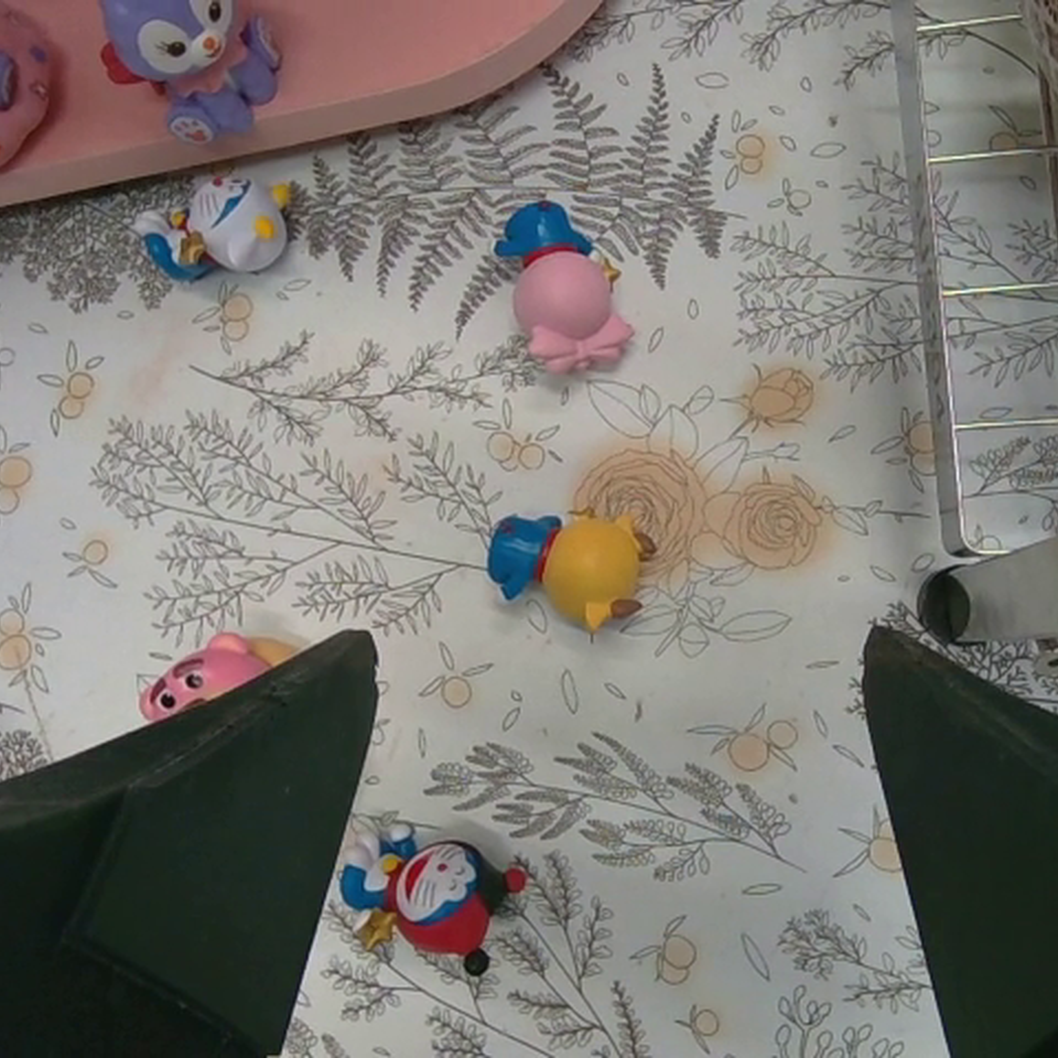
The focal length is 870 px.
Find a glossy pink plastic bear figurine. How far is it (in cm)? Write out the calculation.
Pixel: (569, 320)
Opposite edges: (526, 208), (591, 365)
Size in pixels = sqrt((591 - 526)**2 + (365 - 208)**2) = 170 px
Physical size ~ 5.1 cm
Depth = focal length * physical size / size in pixels = 870 * 5.1 / 170 = 26.1 cm
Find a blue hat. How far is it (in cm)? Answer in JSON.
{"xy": [541, 225], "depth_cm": 25.8}
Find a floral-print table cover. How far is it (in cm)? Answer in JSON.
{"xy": [285, 452], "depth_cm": 28.0}
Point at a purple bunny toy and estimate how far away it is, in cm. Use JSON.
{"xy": [208, 54], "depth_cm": 23.2}
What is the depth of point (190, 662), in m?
0.240
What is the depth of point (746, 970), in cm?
24.3
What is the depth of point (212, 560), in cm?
27.8
